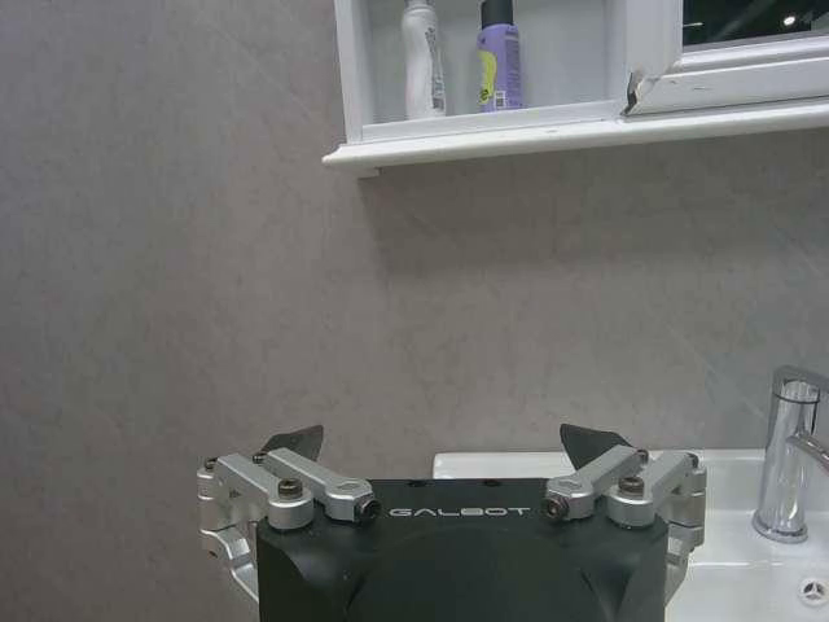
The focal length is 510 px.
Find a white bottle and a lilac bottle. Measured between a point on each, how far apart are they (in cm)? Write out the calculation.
White bottle: pixel (421, 44), depth ≈ 51.3 cm
Lilac bottle: pixel (499, 46), depth ≈ 50.5 cm
Offset in the image plane ≈ 7.7 cm
Depth offset = 51.3 - 50.5 = 0.8 cm
Total distance = sqrt(offset in the image plane^2 + depth offset^2) = sqrt(7.7^2 + 0.8^2) = 7.7 cm
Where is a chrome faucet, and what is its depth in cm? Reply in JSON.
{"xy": [798, 389], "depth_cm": 50.5}
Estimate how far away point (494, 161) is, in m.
0.581
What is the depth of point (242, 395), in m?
0.677
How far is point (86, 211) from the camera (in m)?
0.657
